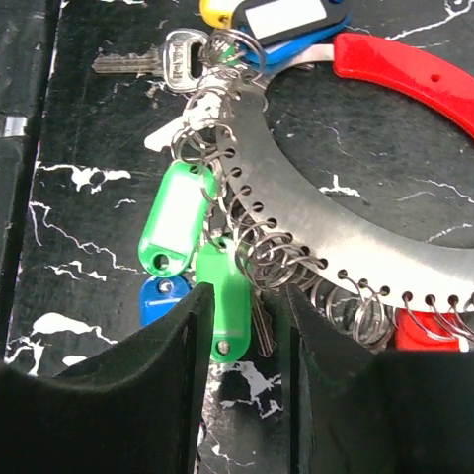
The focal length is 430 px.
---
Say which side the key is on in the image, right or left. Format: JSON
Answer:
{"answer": "left"}
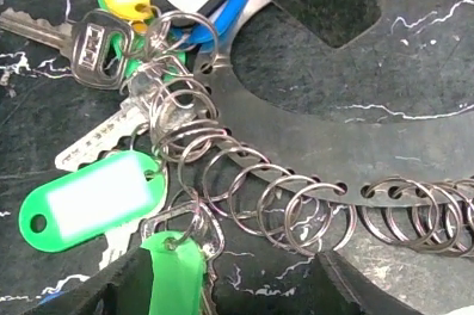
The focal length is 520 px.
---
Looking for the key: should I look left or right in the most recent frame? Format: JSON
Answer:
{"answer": "left"}
